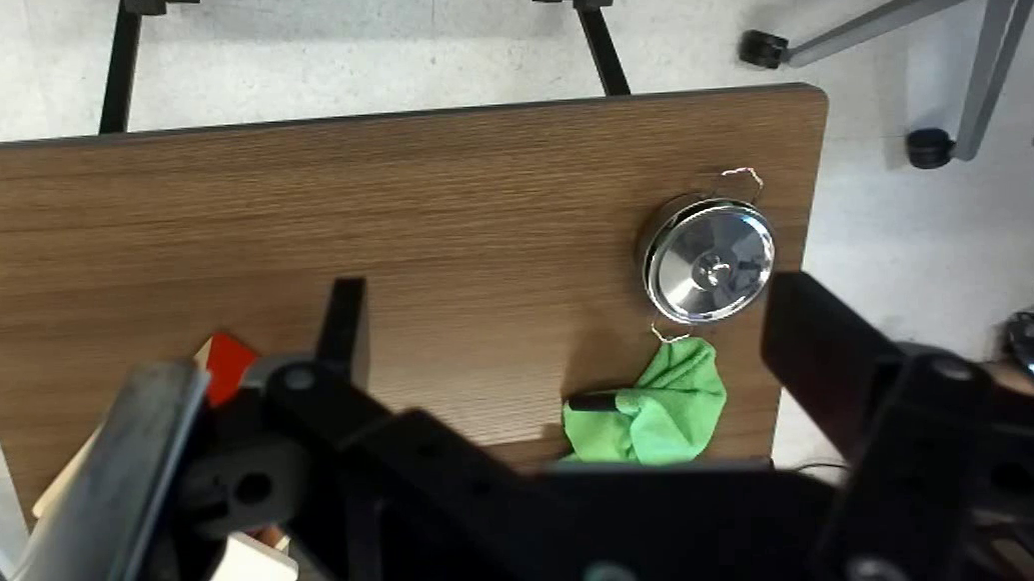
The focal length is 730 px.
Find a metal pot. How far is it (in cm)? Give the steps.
Position in the image: (707, 244)
Opposite edges: (639, 259), (773, 259)
Size in pixels = 773 − 639 = 134 px
Actual size ≈ 9.9 cm
Distance = focal length × actual size / size in pixels = 730 × 9.9 / 134 = 53.9 cm
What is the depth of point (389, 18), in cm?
120.4
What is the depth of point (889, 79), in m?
1.418
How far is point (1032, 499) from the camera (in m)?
0.113
